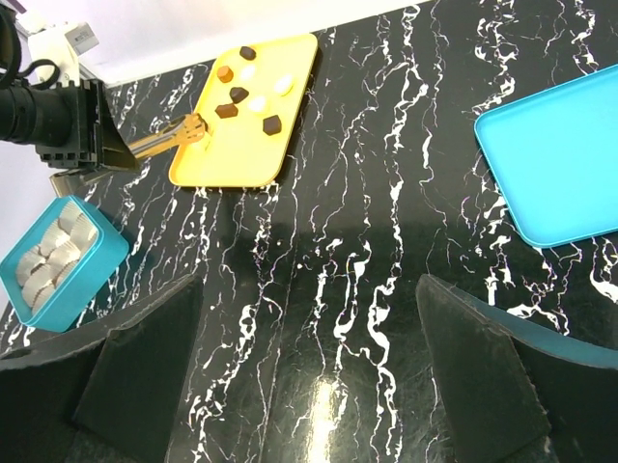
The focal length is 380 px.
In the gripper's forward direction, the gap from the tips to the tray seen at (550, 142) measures 27 cm.
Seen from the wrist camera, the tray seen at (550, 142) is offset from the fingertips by 27 cm right.
